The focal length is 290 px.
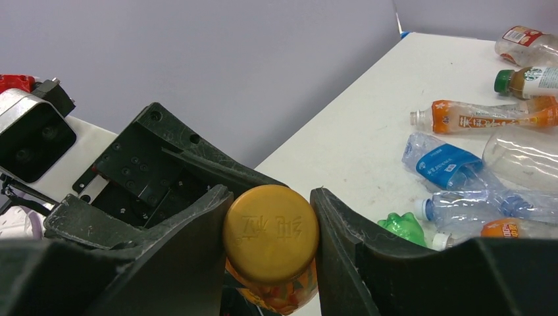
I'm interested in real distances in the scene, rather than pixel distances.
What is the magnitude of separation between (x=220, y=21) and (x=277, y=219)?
22.85 inches

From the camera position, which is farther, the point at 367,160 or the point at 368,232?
the point at 367,160

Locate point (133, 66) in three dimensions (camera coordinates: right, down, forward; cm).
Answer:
(-27.8, -17.7, 54.8)

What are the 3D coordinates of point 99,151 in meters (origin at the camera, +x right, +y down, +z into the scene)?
(-0.124, -0.004, 0.197)

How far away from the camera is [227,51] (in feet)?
2.04

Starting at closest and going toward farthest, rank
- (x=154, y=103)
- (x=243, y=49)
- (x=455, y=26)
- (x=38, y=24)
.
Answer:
(x=154, y=103), (x=38, y=24), (x=243, y=49), (x=455, y=26)

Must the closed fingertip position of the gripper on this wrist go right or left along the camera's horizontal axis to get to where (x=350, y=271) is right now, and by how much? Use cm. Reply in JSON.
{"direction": "right", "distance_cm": 2.2}

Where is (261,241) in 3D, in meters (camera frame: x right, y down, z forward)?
(-0.006, 0.031, 0.107)

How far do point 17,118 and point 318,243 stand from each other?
0.568ft

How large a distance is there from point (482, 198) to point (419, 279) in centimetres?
42.0

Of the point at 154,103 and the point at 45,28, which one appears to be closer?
the point at 154,103

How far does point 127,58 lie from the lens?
0.54 metres

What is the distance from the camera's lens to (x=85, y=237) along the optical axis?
0.535 ft

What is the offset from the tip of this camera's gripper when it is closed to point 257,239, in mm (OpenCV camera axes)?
(-4, 12, -42)

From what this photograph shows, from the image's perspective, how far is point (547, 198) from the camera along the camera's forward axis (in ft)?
1.20

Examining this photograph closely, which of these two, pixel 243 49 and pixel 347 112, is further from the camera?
pixel 347 112

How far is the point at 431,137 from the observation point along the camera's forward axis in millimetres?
497

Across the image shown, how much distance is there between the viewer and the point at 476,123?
469mm

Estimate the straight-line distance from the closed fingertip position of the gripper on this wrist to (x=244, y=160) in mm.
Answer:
620

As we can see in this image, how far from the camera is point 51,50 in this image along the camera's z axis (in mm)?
481

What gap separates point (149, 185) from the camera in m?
0.20

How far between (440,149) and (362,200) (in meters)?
0.16

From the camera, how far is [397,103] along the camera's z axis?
640 millimetres

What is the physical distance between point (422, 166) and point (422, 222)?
8.9 centimetres

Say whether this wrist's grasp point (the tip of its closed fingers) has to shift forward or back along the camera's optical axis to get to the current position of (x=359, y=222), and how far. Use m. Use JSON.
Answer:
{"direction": "back", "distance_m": 0.054}

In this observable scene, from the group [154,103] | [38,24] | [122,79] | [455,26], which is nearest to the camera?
[154,103]

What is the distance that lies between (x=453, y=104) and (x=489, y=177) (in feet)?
0.45
